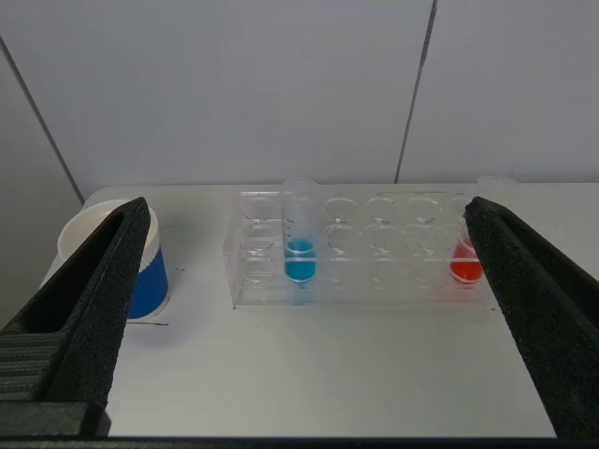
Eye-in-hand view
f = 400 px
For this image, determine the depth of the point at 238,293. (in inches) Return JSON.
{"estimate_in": 15.2}
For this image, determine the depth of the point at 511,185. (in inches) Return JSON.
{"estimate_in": 20.2}
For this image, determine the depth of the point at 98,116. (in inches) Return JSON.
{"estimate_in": 17.0}
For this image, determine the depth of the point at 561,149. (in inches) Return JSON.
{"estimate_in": 19.0}
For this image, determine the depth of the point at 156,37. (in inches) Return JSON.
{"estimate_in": 14.6}
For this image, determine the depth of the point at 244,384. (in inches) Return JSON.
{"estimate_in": 13.1}
